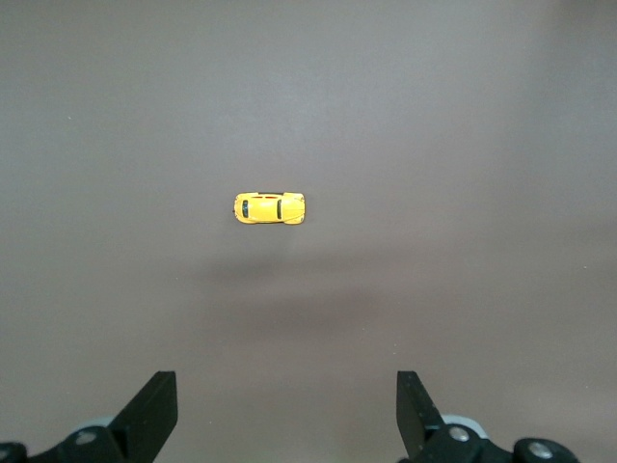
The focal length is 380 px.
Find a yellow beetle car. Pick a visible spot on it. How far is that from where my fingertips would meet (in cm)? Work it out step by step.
Where the fingertips would meet: pixel (288, 377), depth: about 16.4 cm
Yellow beetle car: pixel (254, 207), depth: about 54.5 cm
Forward = object depth - fingertip depth = 54.5 - 16.4 = 38.1 cm
Right of the fingertips: about -7.3 cm
Down from the fingertips: about -10.3 cm
Distance = sqrt(forward^2 + right^2 + down^2) = sqrt(38.1^2 + (-7.3)^2 + (-10.3)^2) = 40.1 cm
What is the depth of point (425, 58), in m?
0.544
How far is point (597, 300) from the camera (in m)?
0.621
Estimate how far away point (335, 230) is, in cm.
58.8
